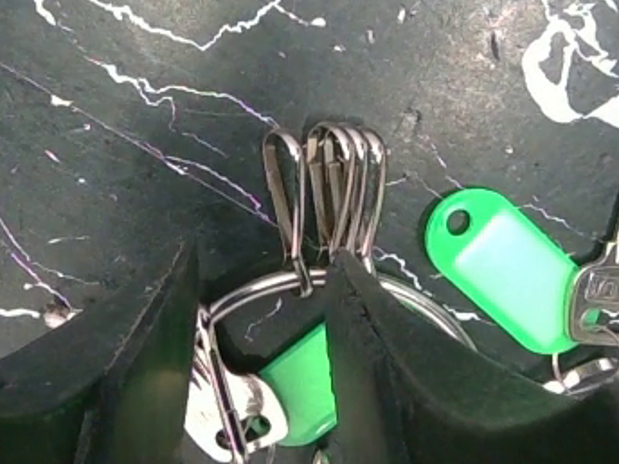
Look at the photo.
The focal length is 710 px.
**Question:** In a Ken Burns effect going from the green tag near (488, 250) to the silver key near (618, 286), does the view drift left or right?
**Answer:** right

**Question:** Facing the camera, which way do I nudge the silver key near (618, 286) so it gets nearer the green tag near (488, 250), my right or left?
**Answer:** right

